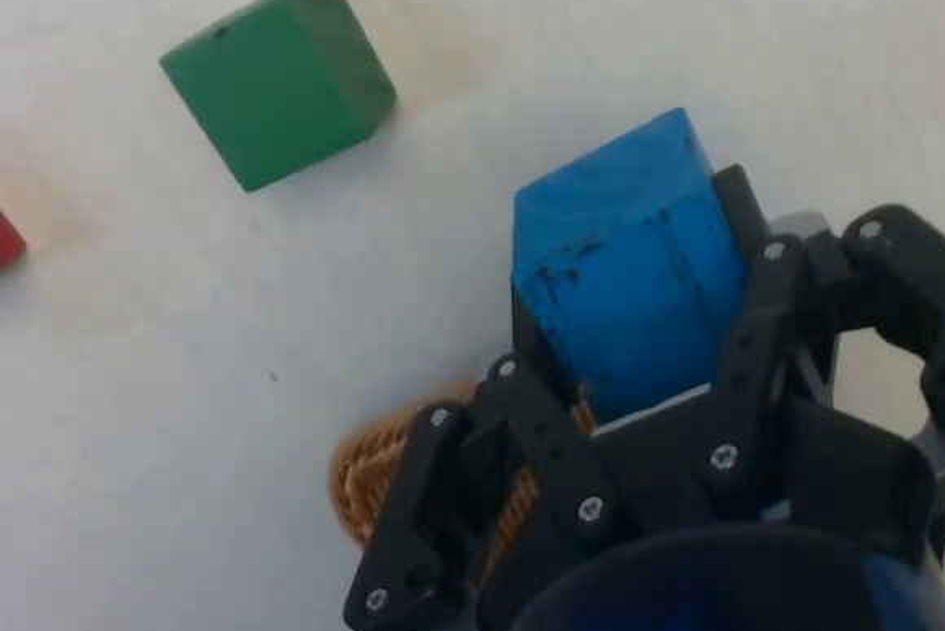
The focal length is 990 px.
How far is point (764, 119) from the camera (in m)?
0.36
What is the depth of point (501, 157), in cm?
37.3
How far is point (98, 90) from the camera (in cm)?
37.3
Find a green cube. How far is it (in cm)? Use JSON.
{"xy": [279, 83], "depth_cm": 31.5}
